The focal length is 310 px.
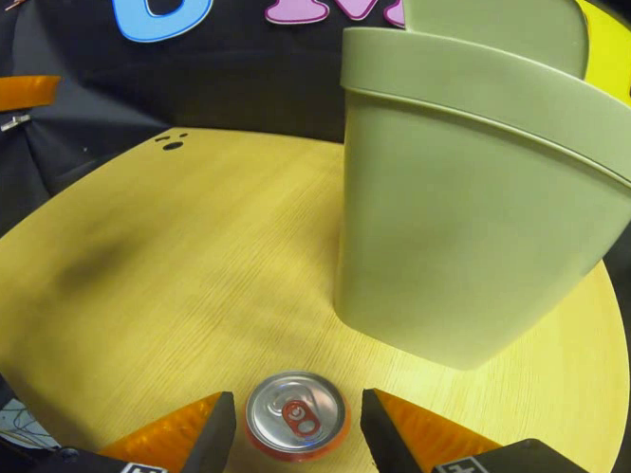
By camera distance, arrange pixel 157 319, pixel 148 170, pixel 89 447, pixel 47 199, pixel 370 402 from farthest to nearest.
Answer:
pixel 47 199
pixel 148 170
pixel 157 319
pixel 89 447
pixel 370 402

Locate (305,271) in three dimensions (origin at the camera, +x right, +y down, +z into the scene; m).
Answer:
(-0.011, 0.044, 0.341)

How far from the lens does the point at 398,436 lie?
8.9cm

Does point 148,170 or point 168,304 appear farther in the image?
point 148,170

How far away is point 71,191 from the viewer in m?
0.517

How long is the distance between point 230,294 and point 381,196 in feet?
0.692

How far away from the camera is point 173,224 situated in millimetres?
411

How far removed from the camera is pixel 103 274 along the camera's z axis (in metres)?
0.326

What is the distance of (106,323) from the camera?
266mm

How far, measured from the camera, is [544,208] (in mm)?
119

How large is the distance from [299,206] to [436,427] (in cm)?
38.7

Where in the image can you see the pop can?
[296, 414]

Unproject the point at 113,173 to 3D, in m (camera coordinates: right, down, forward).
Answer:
(-0.450, -0.178, 0.571)

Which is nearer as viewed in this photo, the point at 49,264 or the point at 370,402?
the point at 370,402

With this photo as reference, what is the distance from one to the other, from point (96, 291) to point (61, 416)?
0.608 feet

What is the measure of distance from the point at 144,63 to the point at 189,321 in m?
0.712

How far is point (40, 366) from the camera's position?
0.204 meters

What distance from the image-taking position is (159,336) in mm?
261
